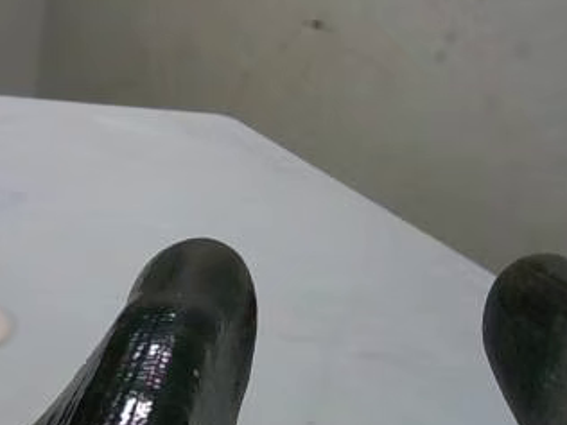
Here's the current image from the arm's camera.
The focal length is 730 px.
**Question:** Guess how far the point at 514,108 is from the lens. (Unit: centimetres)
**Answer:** approx. 75.9 centimetres

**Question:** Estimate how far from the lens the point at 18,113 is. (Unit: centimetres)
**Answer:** approx. 84.2 centimetres

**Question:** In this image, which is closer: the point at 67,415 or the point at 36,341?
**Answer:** the point at 67,415

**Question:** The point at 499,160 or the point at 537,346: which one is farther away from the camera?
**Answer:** the point at 499,160

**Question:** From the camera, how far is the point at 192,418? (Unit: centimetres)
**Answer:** approx. 6.5 centimetres

